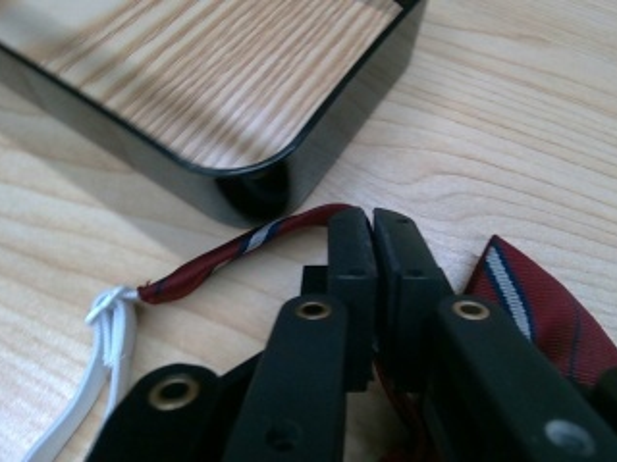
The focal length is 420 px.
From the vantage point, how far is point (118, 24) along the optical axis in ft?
0.460

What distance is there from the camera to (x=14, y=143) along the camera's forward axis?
0.436ft

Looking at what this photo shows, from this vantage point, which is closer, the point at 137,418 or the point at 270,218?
the point at 137,418

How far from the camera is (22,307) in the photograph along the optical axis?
11.2cm

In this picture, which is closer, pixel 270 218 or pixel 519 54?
pixel 270 218

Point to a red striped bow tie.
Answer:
(542,312)

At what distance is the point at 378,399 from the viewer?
0.298 ft

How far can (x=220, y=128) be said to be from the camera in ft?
0.406

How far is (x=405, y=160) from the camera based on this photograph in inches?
4.92

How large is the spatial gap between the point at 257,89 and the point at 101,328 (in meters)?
0.079

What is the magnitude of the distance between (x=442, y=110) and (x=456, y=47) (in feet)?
0.096

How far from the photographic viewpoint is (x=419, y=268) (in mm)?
75

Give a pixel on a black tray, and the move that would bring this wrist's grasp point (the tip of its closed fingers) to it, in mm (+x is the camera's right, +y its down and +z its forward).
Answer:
[311,164], offset (-15, -23, -5)

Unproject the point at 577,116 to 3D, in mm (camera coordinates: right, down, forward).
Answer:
(87, -37, 130)

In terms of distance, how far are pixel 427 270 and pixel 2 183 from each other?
12.4cm

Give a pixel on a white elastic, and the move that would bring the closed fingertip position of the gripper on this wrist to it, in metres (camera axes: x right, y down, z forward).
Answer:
[103, 333], offset (-0.066, 0.019, -0.006)

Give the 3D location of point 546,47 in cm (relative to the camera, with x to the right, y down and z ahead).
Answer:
(8.4, -6.5, 14.2)

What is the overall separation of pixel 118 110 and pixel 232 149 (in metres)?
0.037

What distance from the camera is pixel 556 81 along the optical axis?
136 mm

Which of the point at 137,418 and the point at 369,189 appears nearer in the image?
the point at 137,418
